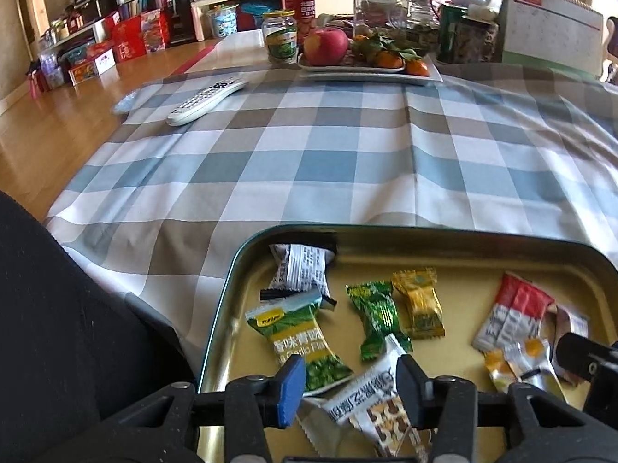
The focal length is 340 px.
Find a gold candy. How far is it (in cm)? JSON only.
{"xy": [420, 305], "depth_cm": 22.5}
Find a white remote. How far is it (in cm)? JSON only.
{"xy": [206, 100], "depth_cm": 44.2}
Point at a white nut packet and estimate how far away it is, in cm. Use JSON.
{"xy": [372, 404], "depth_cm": 18.5}
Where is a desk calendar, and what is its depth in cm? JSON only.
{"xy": [551, 33], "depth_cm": 46.0}
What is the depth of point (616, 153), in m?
0.426
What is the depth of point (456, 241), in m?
0.253
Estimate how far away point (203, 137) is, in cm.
41.6
